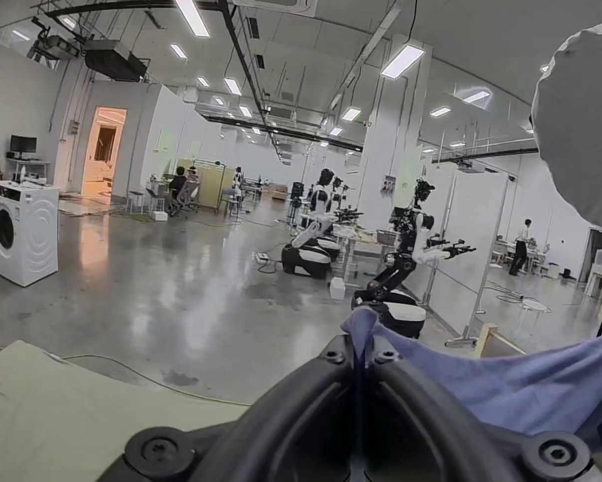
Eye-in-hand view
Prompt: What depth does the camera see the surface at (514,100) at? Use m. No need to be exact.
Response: 5.6 m

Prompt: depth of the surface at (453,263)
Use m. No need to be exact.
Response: 2.9 m

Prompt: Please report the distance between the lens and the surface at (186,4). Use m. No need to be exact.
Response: 2.8 m

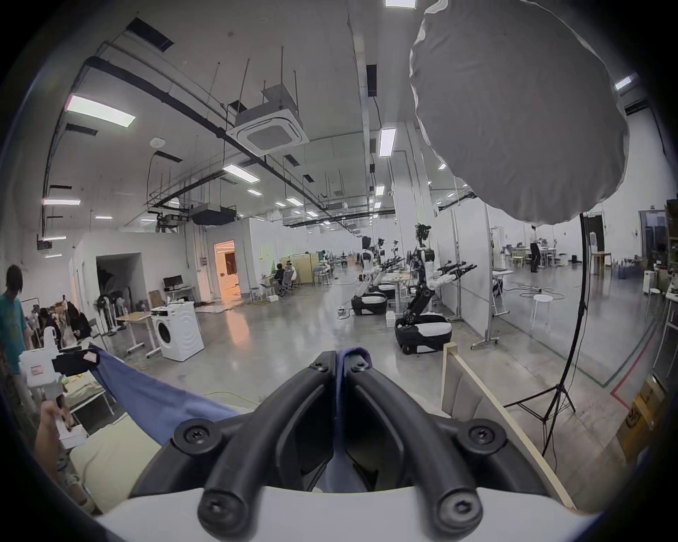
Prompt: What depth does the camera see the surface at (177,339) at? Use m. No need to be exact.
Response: 2.2 m

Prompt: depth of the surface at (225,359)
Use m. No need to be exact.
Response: 2.5 m

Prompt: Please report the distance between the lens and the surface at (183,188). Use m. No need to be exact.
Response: 4.2 m

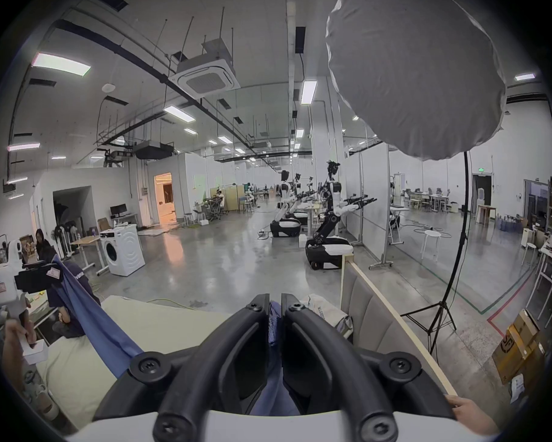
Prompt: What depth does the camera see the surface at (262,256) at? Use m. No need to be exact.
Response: 3.1 m

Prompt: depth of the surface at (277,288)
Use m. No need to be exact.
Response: 2.1 m

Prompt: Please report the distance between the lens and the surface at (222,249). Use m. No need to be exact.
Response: 3.6 m

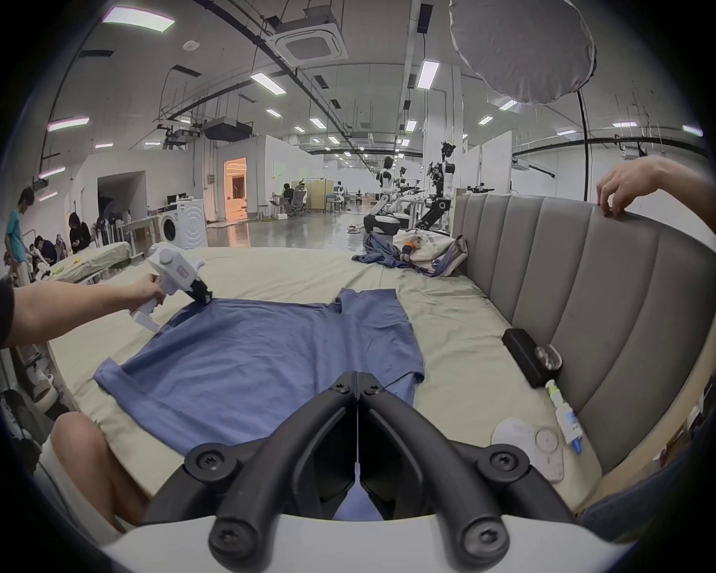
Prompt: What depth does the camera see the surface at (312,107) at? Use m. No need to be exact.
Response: 5.4 m

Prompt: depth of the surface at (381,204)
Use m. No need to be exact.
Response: 4.0 m

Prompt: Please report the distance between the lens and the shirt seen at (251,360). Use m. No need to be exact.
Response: 0.4 m

